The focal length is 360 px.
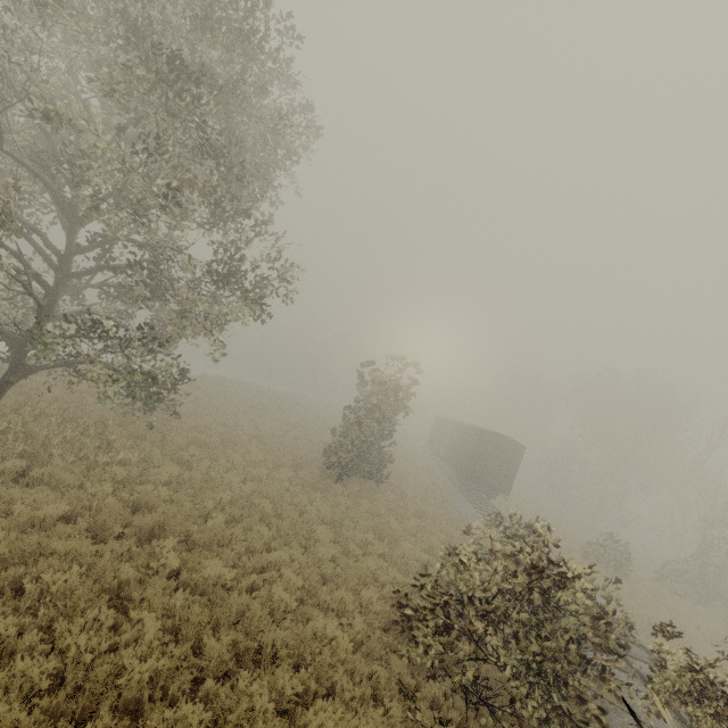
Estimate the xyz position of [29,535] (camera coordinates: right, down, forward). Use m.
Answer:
(-6.14, 3.14, 6.67)

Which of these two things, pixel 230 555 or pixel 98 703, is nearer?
pixel 98 703

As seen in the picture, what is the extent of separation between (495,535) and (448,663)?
403 cm

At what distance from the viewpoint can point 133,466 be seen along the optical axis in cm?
1130

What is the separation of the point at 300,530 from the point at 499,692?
6.27 meters

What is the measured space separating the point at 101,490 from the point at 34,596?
143 inches

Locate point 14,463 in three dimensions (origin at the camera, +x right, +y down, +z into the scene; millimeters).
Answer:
(-9054, 2576, 9422)

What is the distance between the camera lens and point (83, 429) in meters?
12.9

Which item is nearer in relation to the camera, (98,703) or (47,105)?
(98,703)

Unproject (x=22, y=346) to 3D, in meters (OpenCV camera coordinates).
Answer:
(-9.71, -0.50, 10.34)

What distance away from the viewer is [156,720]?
4633 millimetres

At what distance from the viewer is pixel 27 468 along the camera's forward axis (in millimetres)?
9195

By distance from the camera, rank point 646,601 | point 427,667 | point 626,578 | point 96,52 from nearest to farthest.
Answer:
point 427,667 → point 96,52 → point 646,601 → point 626,578

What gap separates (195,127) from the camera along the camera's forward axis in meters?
7.23

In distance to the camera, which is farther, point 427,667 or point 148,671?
point 427,667

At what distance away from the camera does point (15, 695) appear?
4309 millimetres

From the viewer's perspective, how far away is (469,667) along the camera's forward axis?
7855mm

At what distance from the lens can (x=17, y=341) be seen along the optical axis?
10.4m

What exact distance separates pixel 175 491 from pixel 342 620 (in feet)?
21.5

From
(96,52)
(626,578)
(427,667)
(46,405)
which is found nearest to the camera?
(427,667)
